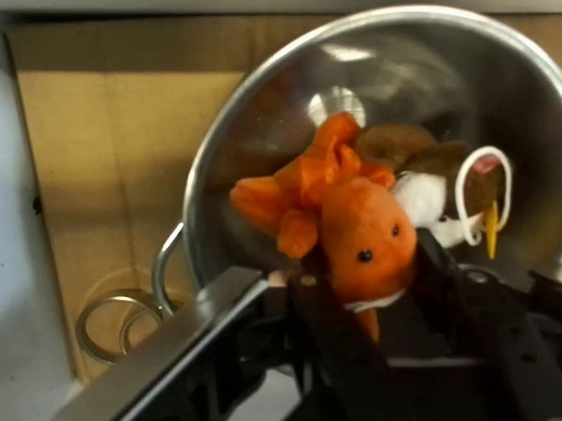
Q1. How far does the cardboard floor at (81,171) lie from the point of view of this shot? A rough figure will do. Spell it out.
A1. Seventeen centimetres

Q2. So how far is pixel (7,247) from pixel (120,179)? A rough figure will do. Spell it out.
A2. Four centimetres

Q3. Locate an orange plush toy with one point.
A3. (368,222)

